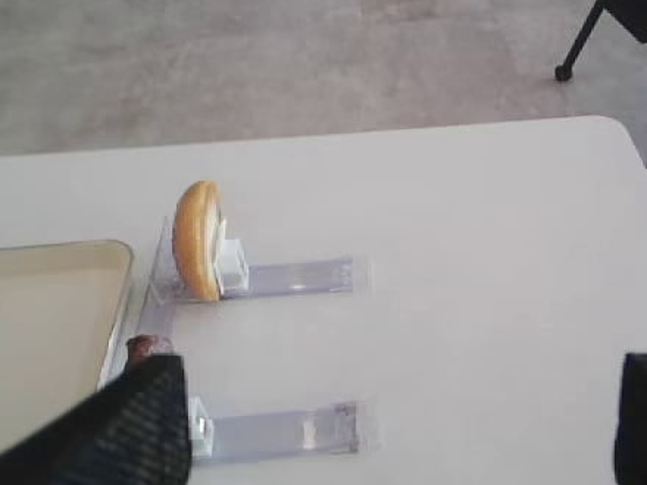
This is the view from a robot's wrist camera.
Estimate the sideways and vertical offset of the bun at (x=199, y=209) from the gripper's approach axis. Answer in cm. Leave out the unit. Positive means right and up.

[-15, -10]

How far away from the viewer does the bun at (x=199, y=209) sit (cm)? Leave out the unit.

54

